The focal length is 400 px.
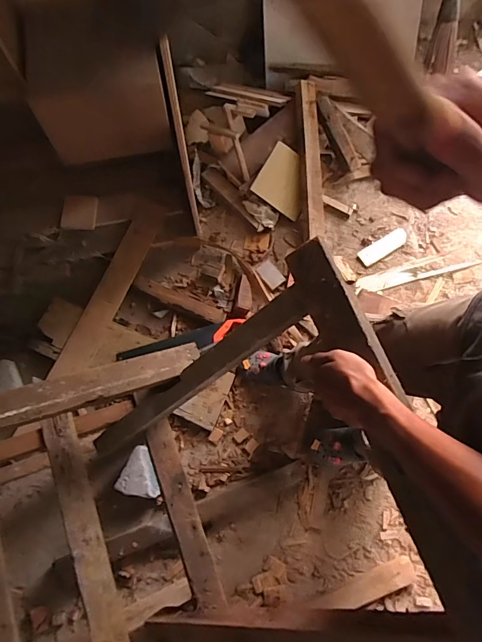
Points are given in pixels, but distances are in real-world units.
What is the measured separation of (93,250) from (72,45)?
0.661m

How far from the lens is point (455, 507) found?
1.089ft

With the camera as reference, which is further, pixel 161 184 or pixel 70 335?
pixel 161 184

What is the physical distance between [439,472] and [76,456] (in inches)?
27.46

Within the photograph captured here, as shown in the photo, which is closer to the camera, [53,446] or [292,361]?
[53,446]

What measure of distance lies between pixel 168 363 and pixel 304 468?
65.0cm

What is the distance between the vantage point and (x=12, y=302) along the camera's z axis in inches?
52.26

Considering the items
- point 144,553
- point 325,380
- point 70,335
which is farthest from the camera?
point 70,335

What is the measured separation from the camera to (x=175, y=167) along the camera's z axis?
139.6 cm

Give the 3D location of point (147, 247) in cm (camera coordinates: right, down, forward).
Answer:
(-32.9, -25.9, 139.5)

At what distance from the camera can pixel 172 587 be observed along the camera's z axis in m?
1.061

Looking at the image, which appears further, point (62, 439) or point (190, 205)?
point (190, 205)

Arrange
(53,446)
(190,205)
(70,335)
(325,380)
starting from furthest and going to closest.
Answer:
(190,205)
(70,335)
(53,446)
(325,380)

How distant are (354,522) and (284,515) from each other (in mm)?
205

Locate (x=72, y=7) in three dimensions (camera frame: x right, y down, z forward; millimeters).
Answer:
(-515, -959, 1212)

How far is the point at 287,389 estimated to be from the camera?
4.075 ft

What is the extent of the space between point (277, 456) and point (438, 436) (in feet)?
2.851

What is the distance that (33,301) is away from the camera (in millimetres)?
1336

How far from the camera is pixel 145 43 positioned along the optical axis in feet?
4.408

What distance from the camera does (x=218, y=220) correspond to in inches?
57.50

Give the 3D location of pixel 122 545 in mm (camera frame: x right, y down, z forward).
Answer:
(-326, 618, 1088)

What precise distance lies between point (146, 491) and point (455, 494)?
96.3cm

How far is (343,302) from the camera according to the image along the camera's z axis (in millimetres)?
538
